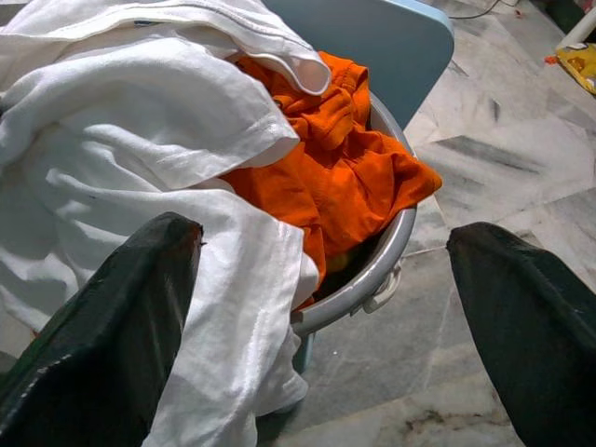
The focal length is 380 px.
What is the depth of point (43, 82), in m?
0.18
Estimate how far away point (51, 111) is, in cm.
18.1
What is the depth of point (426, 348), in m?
0.82
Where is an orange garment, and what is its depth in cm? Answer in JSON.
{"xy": [341, 172], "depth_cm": 32.5}
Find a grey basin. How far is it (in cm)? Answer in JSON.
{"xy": [384, 252], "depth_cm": 28.1}
